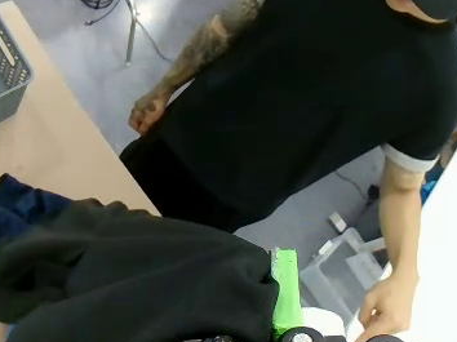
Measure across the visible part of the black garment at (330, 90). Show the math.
True size ≈ 42.9 cm
Edge pixels: (240, 37), (437, 154)
Size in the image = √((437 - 240)² + (154 - 37)²) = 229 px
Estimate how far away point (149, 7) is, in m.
2.267
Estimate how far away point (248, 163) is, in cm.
94.4
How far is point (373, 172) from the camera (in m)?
2.865
